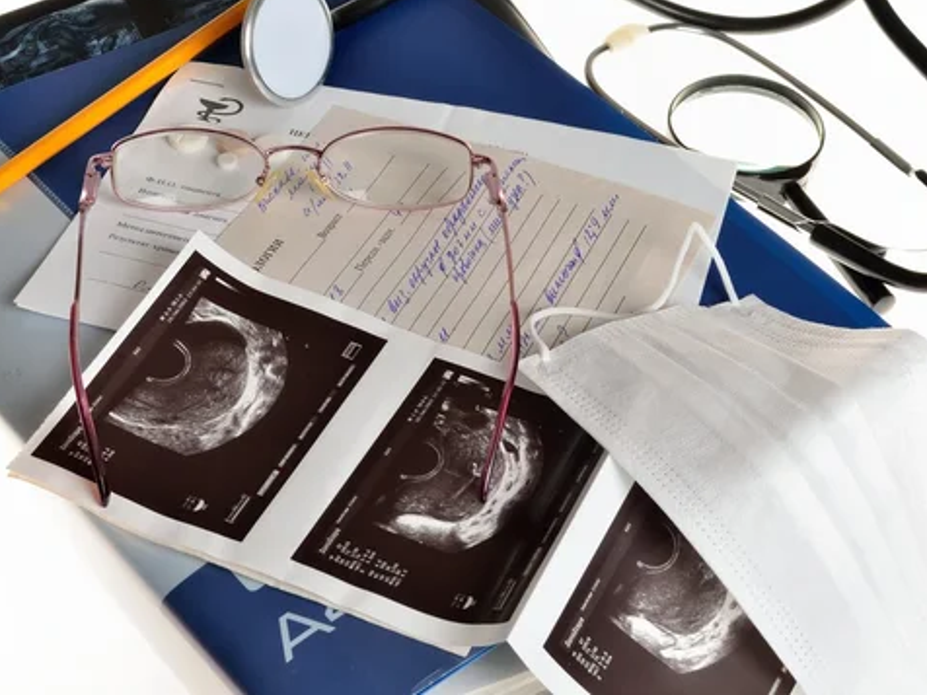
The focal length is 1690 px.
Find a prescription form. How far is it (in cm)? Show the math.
Position in the image: (413, 256)
Endpoints: (74, 220), (717, 220)
Span in the image = 717 - 74 = 643 px
True span ≈ 20.5 cm
Distance from the camera = focal length · true span / span in the image = 1690 · 20.5 / 643 = 53.9 cm
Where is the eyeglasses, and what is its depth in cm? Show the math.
Position in the image: (248, 170)
Endpoints: (80, 217), (505, 197)
Span in the image = √((505 - 80)² + (217 - 197)²) = 425 px
True span ≈ 14.0 cm
Distance from the camera = focal length · true span / span in the image = 1690 · 14.0 / 425 = 55.7 cm
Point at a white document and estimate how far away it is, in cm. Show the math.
Position in the image: (244, 109)
Endpoints: (69, 226), (723, 162)
Span in the image = √((723 - 69)² + (226 - 162)²) = 657 px
True span ≈ 21.7 cm
Distance from the camera = focal length · true span / span in the image = 1690 · 21.7 / 657 = 55.8 cm
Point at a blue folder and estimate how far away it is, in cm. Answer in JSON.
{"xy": [435, 73], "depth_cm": 59.7}
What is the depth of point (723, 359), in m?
0.49
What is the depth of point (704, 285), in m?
0.53
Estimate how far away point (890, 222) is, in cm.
59.8
